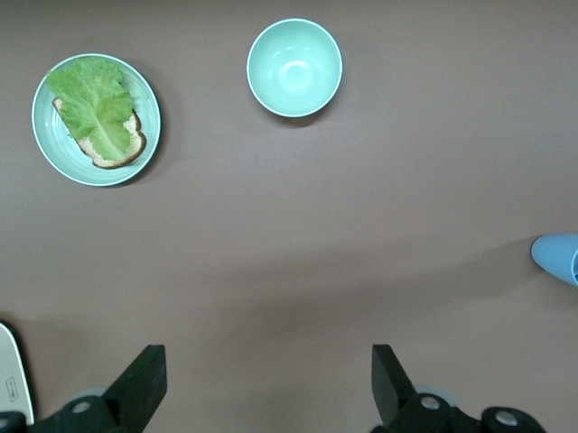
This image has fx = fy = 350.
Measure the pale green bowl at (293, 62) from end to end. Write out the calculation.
Actual size: about 13.1 cm
Endpoints: (294, 18), (294, 116)
Size in pixels = 116 - 18 = 98 px
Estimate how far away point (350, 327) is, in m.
0.580
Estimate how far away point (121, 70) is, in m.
0.526
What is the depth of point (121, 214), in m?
0.568
